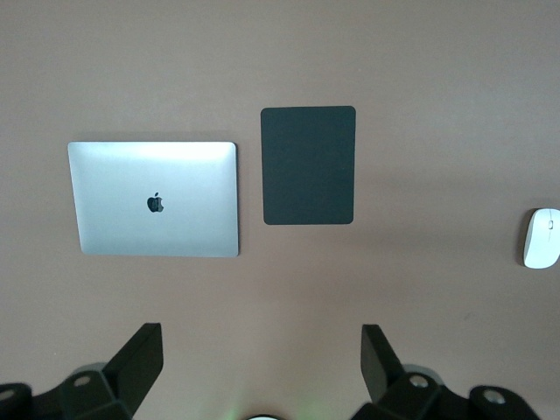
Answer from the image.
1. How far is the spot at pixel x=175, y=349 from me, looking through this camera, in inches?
27.2 in
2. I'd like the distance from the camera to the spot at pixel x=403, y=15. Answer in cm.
54.7 cm
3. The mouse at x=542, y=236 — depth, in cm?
59.5 cm
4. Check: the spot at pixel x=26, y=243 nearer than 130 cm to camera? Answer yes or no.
Yes
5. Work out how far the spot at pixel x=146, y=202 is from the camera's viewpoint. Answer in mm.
618 mm
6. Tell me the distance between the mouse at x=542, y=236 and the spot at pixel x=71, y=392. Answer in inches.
28.4 in
